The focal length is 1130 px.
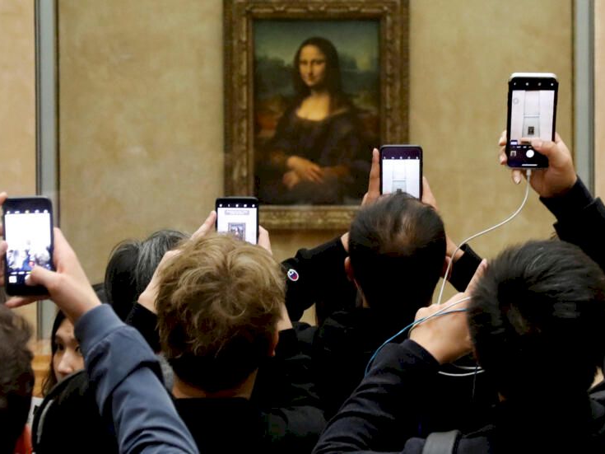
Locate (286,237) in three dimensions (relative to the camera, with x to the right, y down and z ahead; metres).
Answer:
(-0.13, 0.09, 9.05)

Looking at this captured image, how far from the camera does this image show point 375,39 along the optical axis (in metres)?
8.92

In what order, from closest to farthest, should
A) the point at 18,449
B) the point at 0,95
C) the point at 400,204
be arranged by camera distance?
the point at 18,449 < the point at 400,204 < the point at 0,95

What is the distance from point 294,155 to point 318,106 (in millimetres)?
427

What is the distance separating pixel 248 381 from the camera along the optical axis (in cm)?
232

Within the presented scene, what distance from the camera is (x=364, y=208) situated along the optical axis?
2.93 meters

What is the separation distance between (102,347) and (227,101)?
7.00m

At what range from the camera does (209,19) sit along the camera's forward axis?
29.4 feet

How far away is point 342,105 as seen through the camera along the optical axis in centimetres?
890

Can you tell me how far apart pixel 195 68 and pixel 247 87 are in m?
0.47

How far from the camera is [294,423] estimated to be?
2426 mm

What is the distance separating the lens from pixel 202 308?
7.40 feet

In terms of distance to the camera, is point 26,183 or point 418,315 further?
point 26,183

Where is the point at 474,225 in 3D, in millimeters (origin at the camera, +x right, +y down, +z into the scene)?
(1389, -13, 9107)

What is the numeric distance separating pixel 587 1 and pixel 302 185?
106 inches

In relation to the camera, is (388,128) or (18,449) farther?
(388,128)

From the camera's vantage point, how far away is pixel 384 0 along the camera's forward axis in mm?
8830

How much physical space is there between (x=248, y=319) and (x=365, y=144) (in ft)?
22.1

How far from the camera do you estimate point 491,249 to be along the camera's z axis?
9203 mm

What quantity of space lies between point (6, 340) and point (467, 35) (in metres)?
7.51

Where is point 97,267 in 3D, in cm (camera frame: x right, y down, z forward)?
(-165, 33, 906)

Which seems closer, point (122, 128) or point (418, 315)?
point (418, 315)

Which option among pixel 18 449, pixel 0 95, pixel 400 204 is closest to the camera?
pixel 18 449
